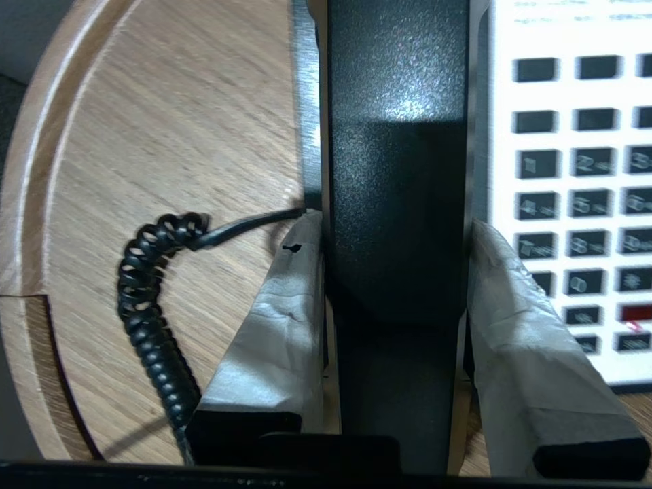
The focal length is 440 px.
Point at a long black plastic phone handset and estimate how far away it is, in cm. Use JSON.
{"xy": [395, 169], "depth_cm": 11.7}
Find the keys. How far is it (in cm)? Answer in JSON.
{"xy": [595, 204], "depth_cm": 17.1}
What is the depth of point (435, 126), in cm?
11.4
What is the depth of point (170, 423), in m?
0.20
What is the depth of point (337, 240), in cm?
12.1
